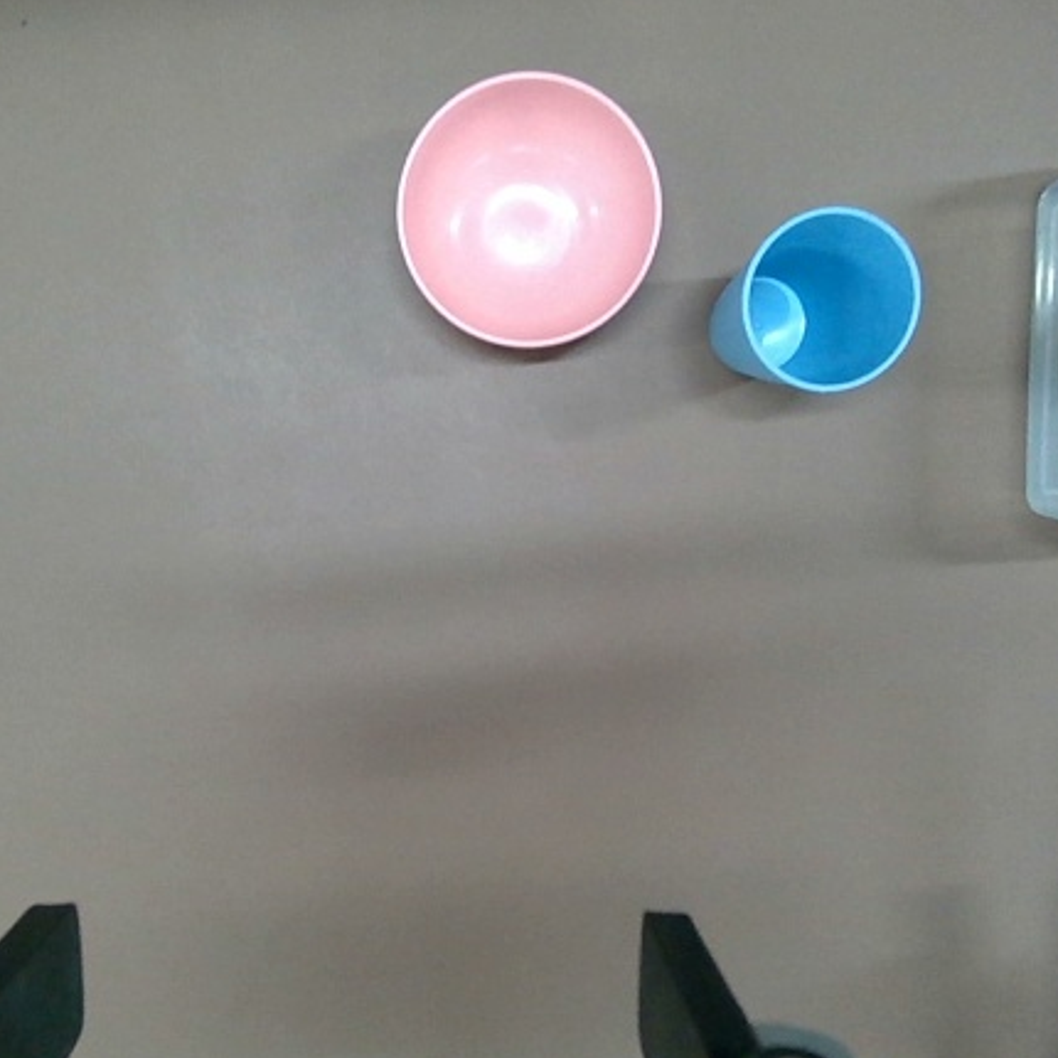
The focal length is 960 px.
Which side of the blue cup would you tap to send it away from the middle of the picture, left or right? Left.
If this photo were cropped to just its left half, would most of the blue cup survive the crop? No.
